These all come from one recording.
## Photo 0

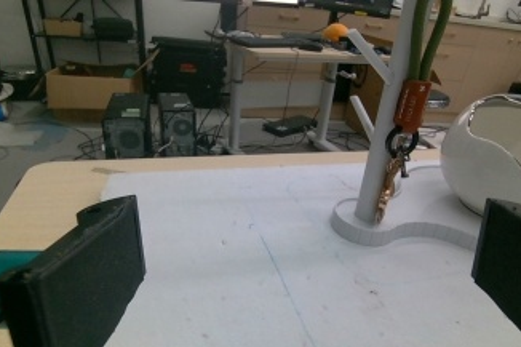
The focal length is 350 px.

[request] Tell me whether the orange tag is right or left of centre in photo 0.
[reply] right
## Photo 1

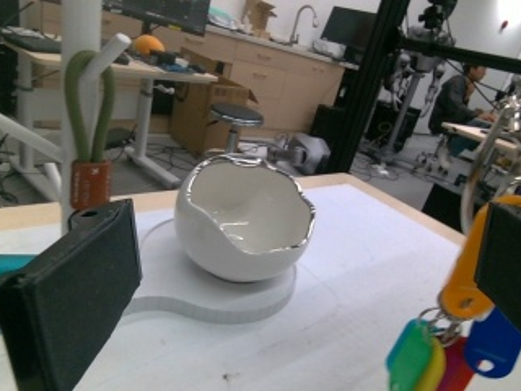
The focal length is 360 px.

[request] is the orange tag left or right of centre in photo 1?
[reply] left
